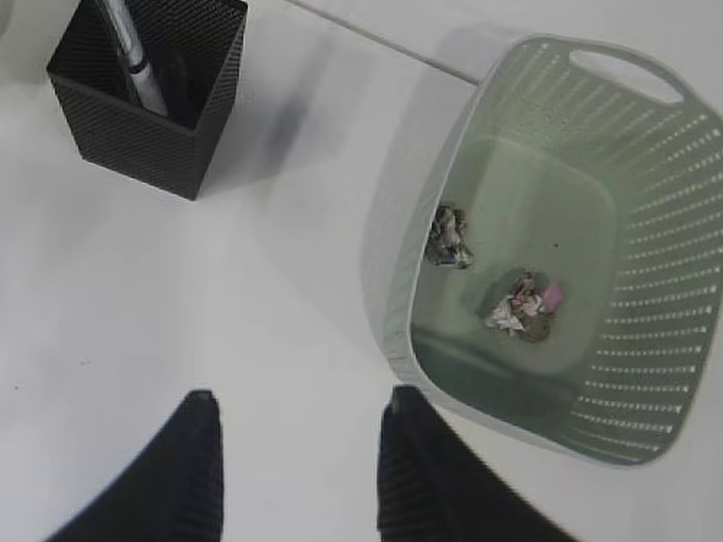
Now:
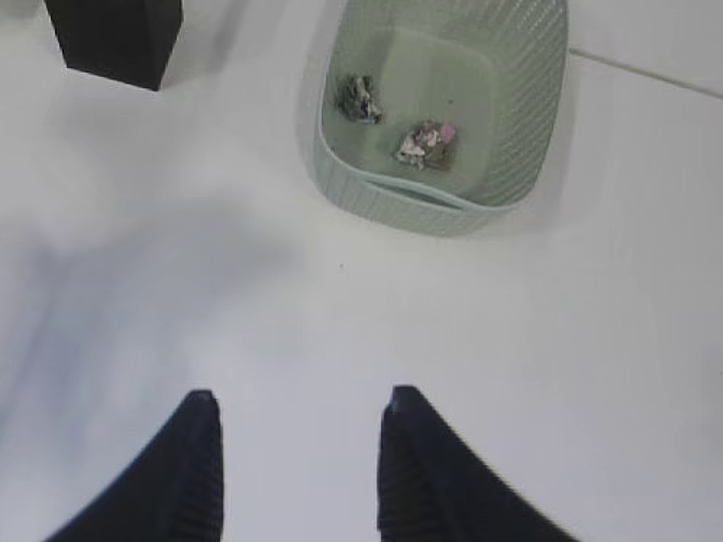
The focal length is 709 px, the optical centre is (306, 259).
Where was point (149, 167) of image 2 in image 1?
[175, 303]
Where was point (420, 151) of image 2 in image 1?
[517, 324]
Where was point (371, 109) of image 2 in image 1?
[461, 257]
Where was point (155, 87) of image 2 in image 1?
[192, 196]
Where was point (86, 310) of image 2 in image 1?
[78, 497]
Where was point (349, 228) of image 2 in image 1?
hidden
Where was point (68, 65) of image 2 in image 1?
[83, 156]
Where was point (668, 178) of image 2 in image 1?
out of view
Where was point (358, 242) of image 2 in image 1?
hidden
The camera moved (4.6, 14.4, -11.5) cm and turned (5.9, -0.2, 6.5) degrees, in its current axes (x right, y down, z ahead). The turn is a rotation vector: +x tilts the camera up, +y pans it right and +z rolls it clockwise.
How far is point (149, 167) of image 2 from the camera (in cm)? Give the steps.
In image 1: (175, 303)
Lens distortion: small
Corrected for the turn = (175, 303) rotated by (-5.9, 0.2, -6.5) degrees = (186, 391)
Parallax in y = 391 − 167 = 224 px
Pixels from centre = 391 − 259 = 132 px
Depth = (focal length × move down − pixels from centre × move ahead) ÷ parallax = (709 × 14.4 − 132 × (-11.5)) ÷ 224 = (10209.6 − (-1518)) ÷ 224 = 11727.6 ÷ 224 = 52.4 cm
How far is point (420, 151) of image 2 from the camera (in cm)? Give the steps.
In image 1: (517, 324)
Lens distortion: small
Corrected for the turn = (517, 324) rotated by (-5.9, 0.2, -6.5) degrees = (533, 374)
Parallax in y = 374 − 151 = 223 px
Pixels from centre = 374 − 259 = 115 px
Depth = (focal length × move down − pixels from centre × move ahead) ÷ parallax = (709 × 14.4 − 115 × (-11.5)) ÷ 223 = (10209.6 − (-1322.5)) ÷ 223 = 11532.1 ÷ 223 = 51.7 cm
